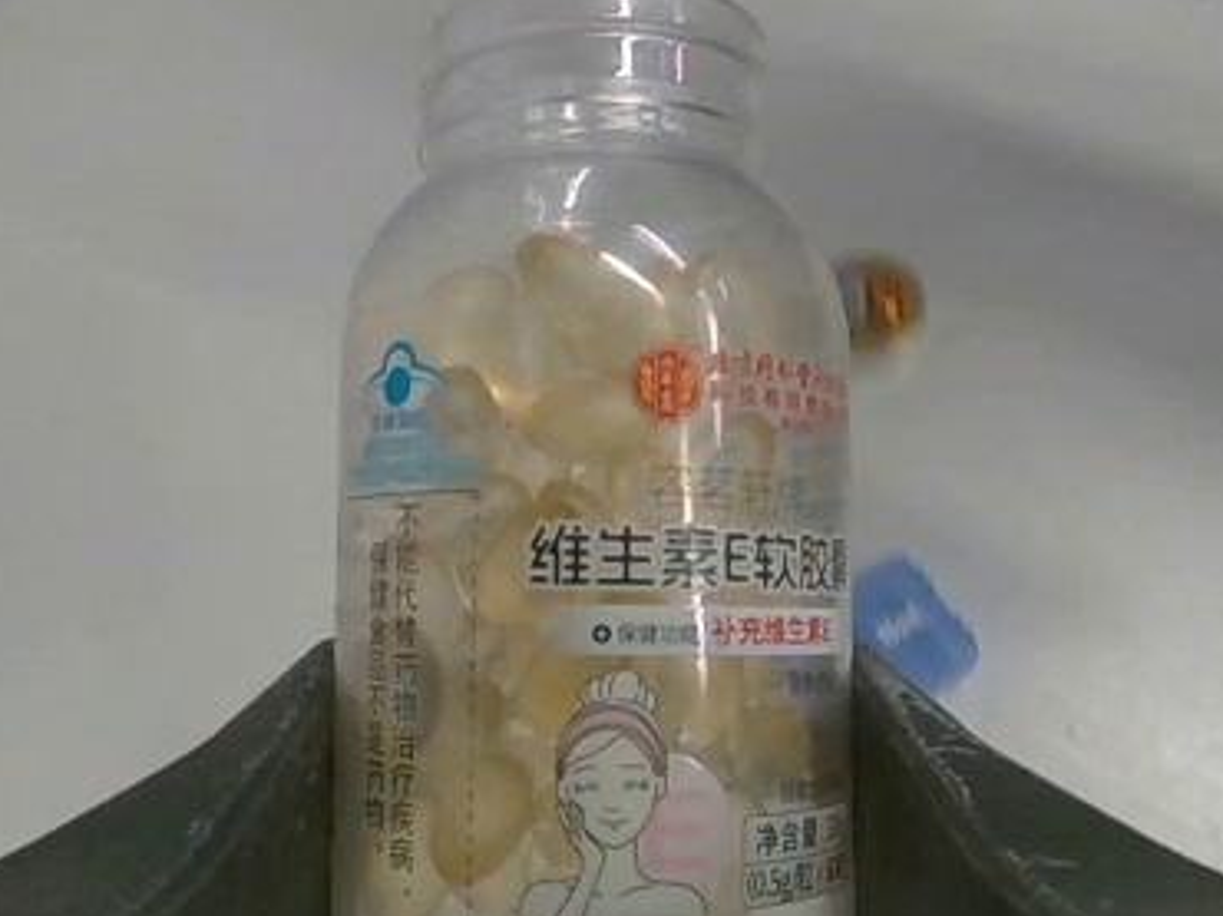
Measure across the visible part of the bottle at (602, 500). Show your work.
True size: about 4.7 cm
Opposite edges: (342, 500), (844, 500)
Apparent size = 844 - 342 = 502 px
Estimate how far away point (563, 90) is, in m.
0.119
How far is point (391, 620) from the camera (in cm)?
11.3
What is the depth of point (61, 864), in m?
0.086
